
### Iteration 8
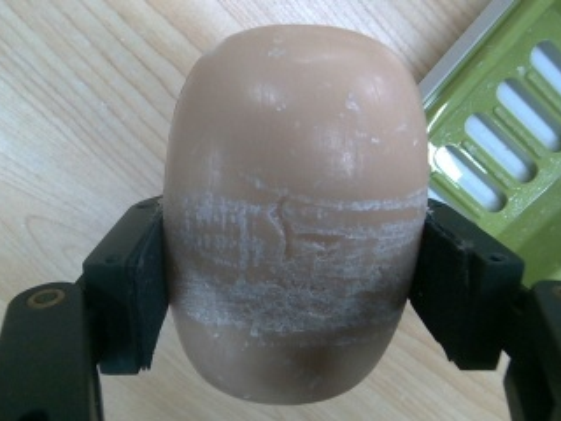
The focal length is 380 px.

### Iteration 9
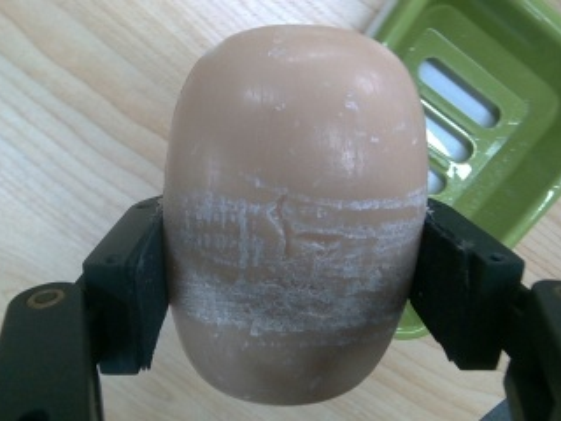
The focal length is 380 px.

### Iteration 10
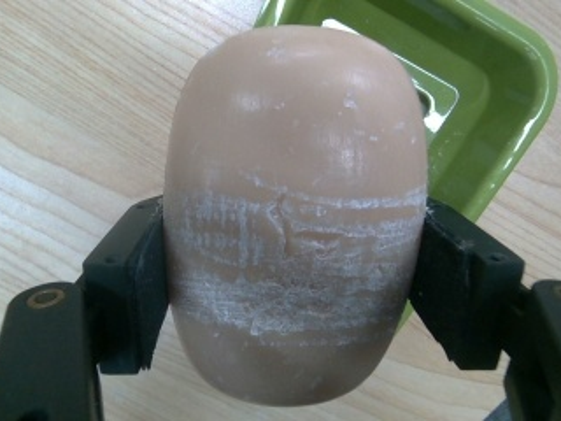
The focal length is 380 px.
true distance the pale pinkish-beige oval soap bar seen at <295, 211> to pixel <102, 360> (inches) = 1.8
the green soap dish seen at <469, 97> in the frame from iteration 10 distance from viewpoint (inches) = 5.6
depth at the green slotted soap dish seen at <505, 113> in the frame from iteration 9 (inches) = 6.5
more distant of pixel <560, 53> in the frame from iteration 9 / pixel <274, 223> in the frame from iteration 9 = pixel <560, 53> in the frame from iteration 9
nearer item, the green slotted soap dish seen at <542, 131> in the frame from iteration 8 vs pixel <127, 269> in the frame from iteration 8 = pixel <127, 269> in the frame from iteration 8
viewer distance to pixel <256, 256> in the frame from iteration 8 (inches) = 2.9
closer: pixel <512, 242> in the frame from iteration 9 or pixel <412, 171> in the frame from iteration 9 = pixel <412, 171> in the frame from iteration 9
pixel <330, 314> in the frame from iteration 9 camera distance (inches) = 3.1
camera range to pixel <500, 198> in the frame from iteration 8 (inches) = 6.9
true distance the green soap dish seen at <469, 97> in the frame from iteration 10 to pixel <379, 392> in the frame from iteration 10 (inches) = 5.5
